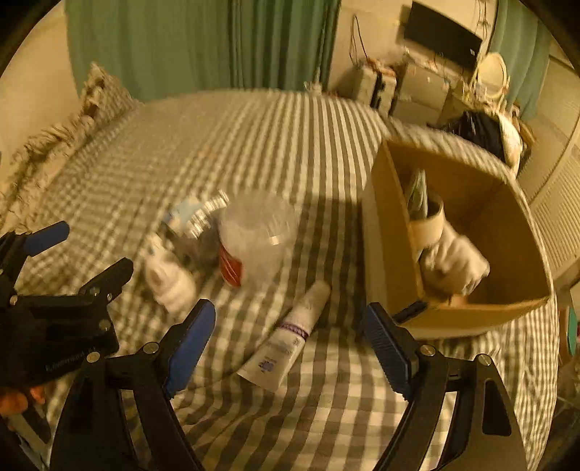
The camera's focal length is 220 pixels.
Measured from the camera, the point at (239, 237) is 174 millimetres away.
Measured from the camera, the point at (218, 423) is 119 millimetres away.
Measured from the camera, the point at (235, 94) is 466 millimetres away.
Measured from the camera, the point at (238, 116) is 392 millimetres away.
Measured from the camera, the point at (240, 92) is 476 millimetres away.
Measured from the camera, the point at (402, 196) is 156 millimetres away.
